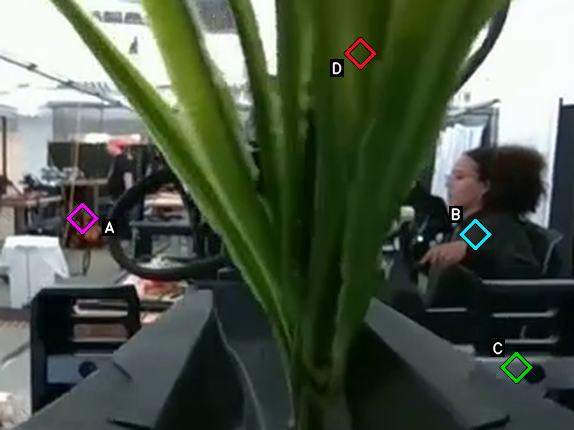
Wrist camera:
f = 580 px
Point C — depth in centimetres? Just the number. 18.6
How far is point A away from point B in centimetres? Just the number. 398.6
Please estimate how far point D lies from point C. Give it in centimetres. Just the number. 14.2
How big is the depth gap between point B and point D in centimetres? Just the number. 210.1
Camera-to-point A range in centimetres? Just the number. 519.9
